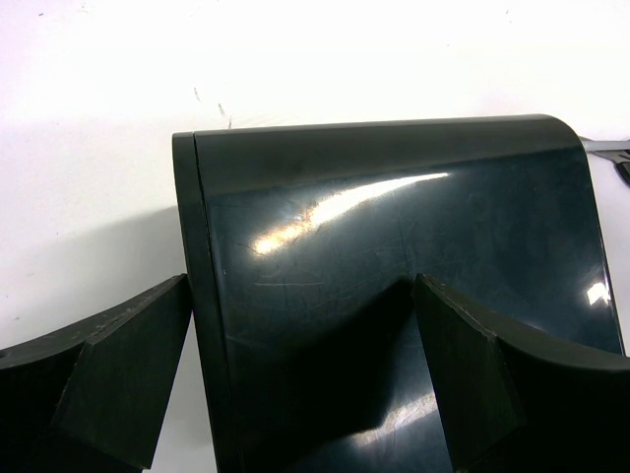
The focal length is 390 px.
Along the viewing direction, how far away is the spot at column 528, row 383? Reply in plain English. -> The depth of the spot at column 528, row 383 is 7.2 cm.
What is the distance between the camera and the spot at column 505, row 153? Reply in plain English. -> The distance between the lens and the spot at column 505, row 153 is 16.6 cm.
Is the spot at column 226, row 408 out past 8 cm from the camera? (Y/N) -> Y
Give me the depth of the spot at column 302, row 18. Reply in plain English. -> From the lens, the spot at column 302, row 18 is about 32.0 cm away.
